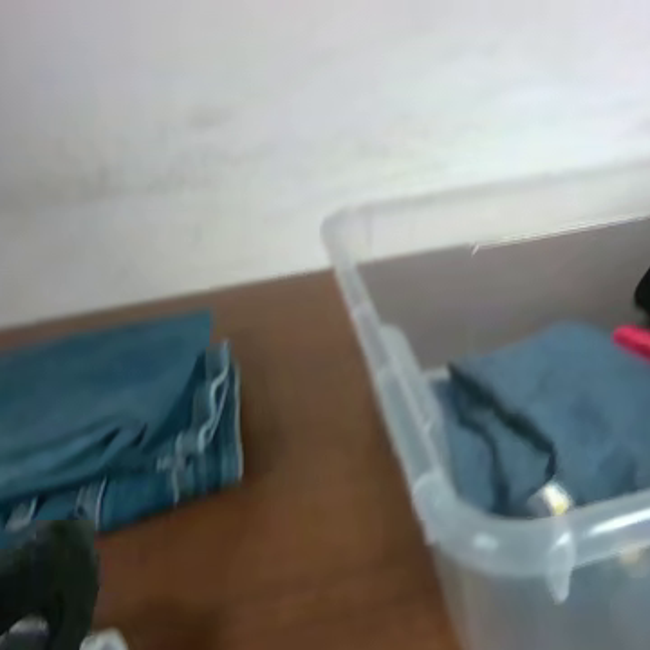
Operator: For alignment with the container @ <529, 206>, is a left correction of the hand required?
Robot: no
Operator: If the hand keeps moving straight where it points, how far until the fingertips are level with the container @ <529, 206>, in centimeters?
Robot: around 32 cm
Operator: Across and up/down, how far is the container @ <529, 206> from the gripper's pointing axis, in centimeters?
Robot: 10 cm to the right / 3 cm down
